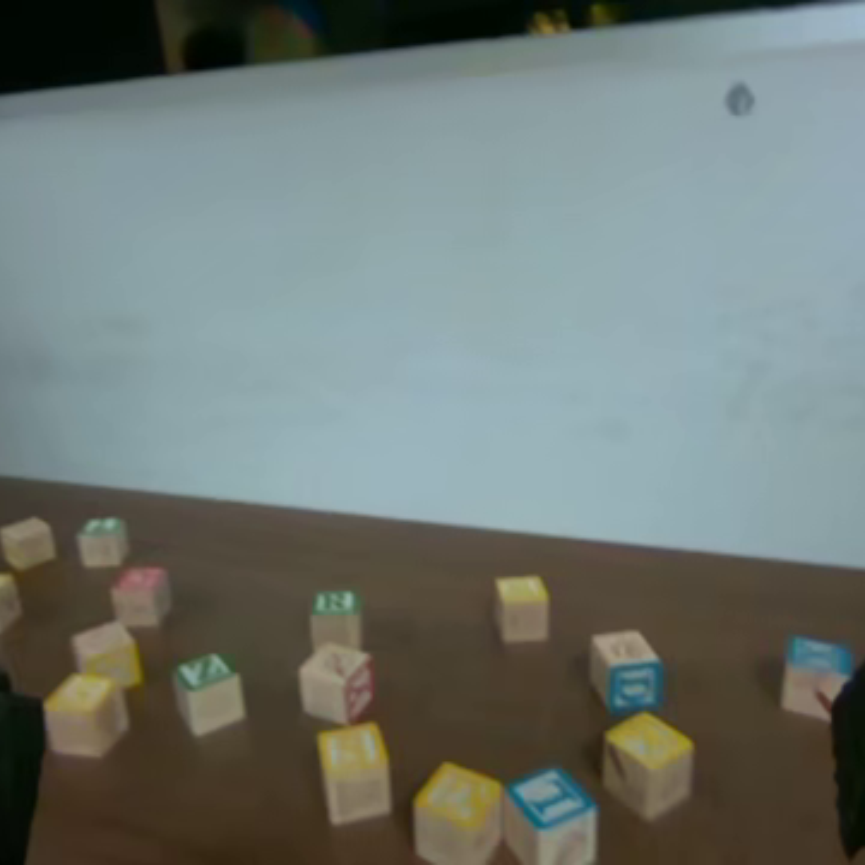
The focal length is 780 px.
Rotate the picture 90 degrees clockwise. Does the leaf-picture cube at [337, 671] end up below or above the yellow-faced cube at [645, 755]? -> Above.
If a pointer moved straight across the picture from left to right, would it pass the yellow-faced cube at [645, 755] before the leaf-picture cube at [337, 671]? -> No.
